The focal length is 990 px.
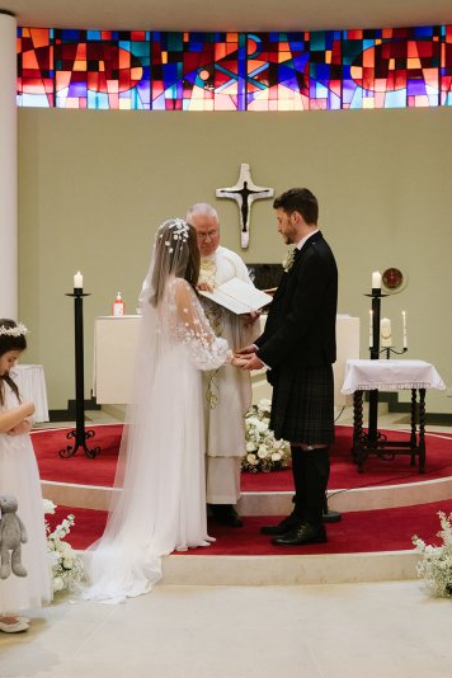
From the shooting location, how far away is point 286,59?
1184 centimetres

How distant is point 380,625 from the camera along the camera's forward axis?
4438mm

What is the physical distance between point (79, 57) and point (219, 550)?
26.7ft

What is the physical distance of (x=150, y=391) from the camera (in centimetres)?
531

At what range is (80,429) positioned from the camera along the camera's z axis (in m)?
7.58

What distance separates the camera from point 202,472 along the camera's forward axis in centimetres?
529

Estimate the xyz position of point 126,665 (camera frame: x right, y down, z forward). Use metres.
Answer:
(-0.40, 1.31, 3.95)

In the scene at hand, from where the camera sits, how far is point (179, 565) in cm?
506

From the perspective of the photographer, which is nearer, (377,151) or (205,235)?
(205,235)

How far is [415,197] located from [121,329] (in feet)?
16.5

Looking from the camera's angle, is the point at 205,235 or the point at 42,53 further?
the point at 42,53

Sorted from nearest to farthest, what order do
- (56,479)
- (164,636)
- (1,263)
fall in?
(164,636)
(56,479)
(1,263)

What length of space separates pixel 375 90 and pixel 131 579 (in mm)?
8307

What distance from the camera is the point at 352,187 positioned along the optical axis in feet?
37.9

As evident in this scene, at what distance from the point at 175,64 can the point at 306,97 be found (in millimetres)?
1613

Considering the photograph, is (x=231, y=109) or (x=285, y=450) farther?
(x=231, y=109)

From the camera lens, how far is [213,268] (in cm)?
578

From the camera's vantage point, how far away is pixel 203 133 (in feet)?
38.1

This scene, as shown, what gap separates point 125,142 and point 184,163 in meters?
0.73

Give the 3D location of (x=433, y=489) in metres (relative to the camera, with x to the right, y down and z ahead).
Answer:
(1.34, 0.97, 6.42)

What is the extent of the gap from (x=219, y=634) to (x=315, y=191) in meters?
7.92

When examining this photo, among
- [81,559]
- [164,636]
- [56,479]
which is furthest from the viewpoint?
[56,479]

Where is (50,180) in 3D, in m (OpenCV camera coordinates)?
(-2.05, -1.84, 11.50)
